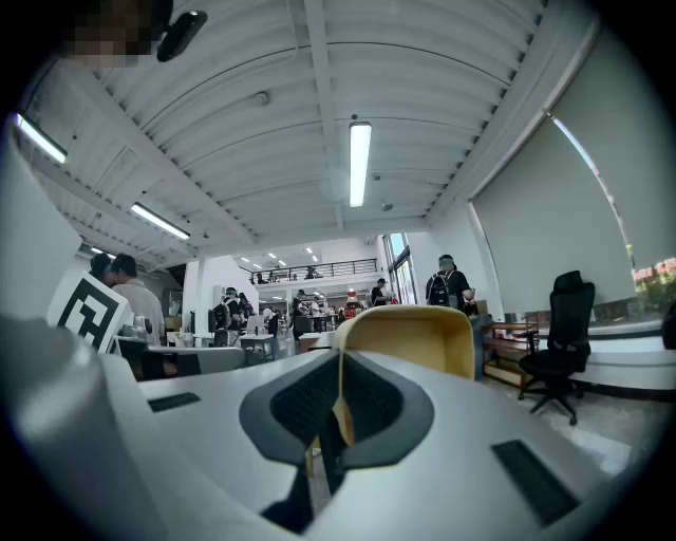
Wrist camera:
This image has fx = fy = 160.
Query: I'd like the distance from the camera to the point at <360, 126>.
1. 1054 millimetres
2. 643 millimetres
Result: 1
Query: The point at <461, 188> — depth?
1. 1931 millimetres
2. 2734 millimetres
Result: 1
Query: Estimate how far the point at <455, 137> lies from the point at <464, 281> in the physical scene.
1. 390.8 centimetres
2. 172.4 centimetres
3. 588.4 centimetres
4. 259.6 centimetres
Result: 2
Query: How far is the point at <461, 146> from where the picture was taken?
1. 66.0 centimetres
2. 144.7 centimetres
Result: 2
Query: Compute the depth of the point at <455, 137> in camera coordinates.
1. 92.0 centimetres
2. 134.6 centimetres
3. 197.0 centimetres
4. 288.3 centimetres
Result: 2
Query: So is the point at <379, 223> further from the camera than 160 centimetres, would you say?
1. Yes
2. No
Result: 1
